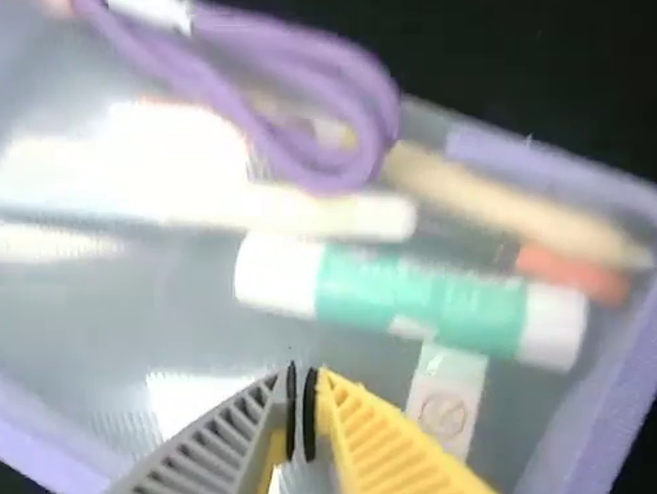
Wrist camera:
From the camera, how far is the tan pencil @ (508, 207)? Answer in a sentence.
Looking through the camera, the tan pencil @ (508, 207) is about 16.6 cm away.
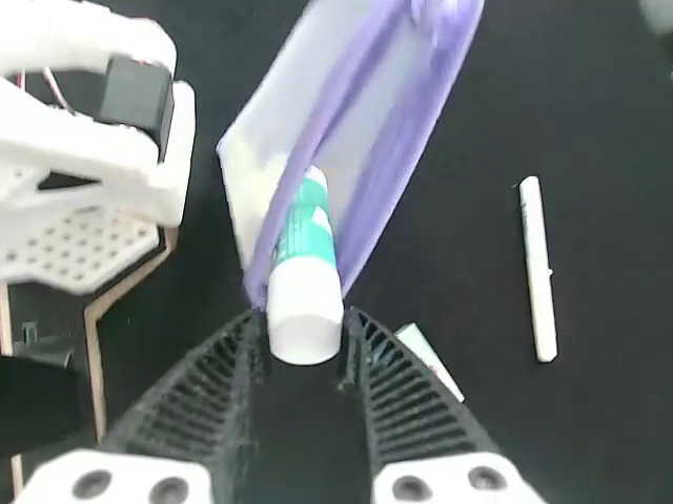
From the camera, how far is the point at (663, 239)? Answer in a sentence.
Looking through the camera, the point at (663, 239) is about 41.4 cm away.
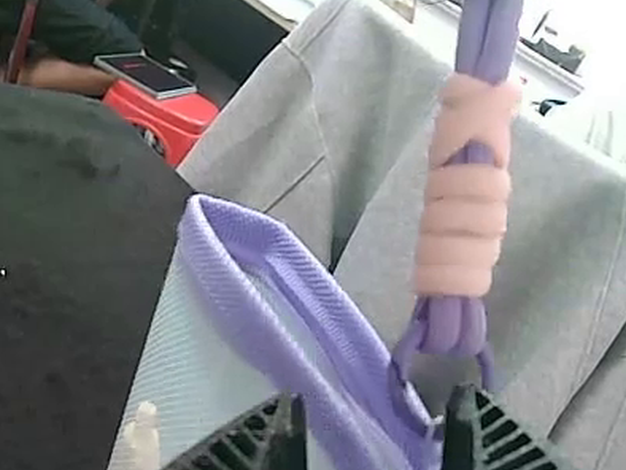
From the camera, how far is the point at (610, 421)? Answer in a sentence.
Looking through the camera, the point at (610, 421) is about 57.4 cm away.
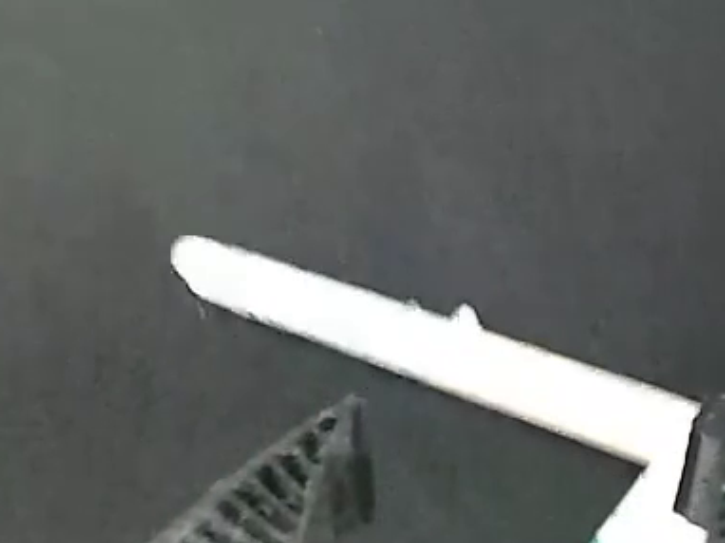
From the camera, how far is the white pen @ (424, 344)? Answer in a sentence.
Looking through the camera, the white pen @ (424, 344) is about 19.6 cm away.
